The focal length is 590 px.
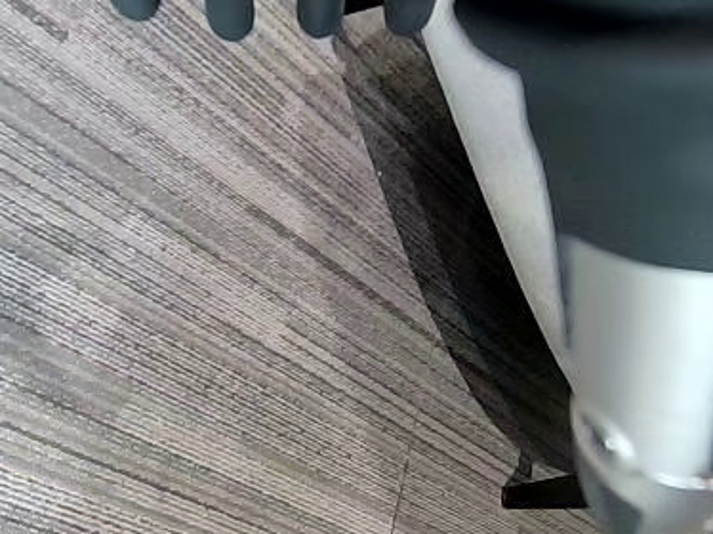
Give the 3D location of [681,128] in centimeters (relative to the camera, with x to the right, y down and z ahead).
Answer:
(3.3, -1.4, 6.5)

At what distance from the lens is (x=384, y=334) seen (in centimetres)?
62.4

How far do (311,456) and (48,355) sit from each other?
0.245 meters

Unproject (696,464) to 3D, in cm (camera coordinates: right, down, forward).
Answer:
(5.4, 3.1, 10.6)

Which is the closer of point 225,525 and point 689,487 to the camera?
point 689,487

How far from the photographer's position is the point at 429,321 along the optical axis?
678mm

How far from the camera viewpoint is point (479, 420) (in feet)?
2.330

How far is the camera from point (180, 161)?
48.2 cm

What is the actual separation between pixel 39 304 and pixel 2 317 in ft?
0.078

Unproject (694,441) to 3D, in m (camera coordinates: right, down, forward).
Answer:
(0.052, 0.027, 0.103)

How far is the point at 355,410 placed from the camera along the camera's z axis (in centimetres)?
57.8

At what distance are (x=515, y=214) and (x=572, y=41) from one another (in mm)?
471

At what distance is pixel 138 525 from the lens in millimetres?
415

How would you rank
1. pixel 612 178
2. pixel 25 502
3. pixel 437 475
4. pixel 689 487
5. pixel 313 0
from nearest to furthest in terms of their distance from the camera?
pixel 612 178 < pixel 689 487 < pixel 313 0 < pixel 25 502 < pixel 437 475

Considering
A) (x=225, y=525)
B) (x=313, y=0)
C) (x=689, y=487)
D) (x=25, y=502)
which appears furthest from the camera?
(x=225, y=525)

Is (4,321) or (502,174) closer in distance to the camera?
(4,321)

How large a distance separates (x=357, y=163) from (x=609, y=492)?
0.547 meters

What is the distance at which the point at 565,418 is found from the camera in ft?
2.741

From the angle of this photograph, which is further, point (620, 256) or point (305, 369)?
point (305, 369)

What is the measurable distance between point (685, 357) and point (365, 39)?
2.180 ft

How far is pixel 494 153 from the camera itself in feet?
1.682

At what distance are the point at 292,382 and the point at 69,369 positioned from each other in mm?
197

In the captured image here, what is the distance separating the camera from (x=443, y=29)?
0.508m
